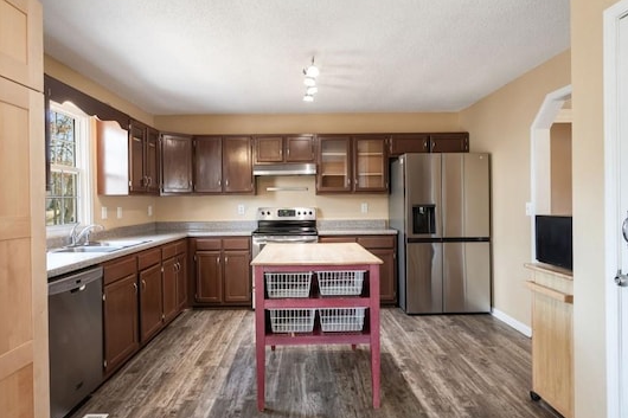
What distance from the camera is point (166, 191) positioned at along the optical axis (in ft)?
13.8

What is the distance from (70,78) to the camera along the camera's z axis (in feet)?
9.51

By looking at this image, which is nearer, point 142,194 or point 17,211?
point 17,211

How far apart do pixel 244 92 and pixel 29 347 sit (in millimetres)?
2936

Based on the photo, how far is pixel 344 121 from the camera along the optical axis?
4.71 metres

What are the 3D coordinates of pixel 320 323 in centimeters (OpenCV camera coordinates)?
(4, 76, 235)

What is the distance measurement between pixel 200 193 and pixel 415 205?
8.57 feet

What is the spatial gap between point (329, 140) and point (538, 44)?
2.35 meters

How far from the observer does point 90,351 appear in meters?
2.23

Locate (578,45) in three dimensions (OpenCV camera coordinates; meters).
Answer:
(1.31, -0.81, 1.80)

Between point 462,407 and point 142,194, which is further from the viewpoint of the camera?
point 142,194

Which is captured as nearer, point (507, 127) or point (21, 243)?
point (21, 243)

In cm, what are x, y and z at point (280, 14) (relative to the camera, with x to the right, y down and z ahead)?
(-21, -121, 217)

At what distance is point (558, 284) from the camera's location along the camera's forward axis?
2.07 meters

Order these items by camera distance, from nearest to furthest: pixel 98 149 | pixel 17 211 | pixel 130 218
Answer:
pixel 17 211
pixel 98 149
pixel 130 218

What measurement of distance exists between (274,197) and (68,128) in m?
2.42

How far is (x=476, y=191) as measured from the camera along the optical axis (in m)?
3.99

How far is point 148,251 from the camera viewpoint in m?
3.13

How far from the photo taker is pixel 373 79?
339cm

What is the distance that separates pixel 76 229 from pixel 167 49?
1.71 metres

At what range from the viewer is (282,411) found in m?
2.17

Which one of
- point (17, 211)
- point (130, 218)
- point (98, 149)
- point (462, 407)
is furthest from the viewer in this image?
point (130, 218)

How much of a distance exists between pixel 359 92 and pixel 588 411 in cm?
312
